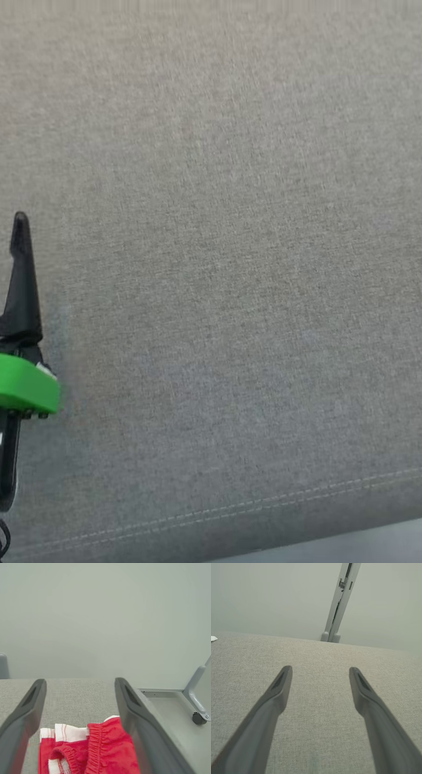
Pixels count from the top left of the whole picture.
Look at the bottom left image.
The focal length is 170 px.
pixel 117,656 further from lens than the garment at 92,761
yes
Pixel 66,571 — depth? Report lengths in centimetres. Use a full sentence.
In camera coordinates, pixel 66,571 has a depth of 56.3 centimetres.
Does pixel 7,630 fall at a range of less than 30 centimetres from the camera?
no
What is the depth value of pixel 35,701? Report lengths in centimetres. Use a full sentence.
Pixel 35,701 lies at roughly 8.3 centimetres from the camera.
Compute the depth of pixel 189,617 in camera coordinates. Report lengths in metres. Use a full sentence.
Pixel 189,617 is at a depth of 0.815 metres.
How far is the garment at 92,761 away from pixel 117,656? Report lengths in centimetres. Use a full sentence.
The segment joining the garment at 92,761 and pixel 117,656 has a length of 63.7 centimetres.
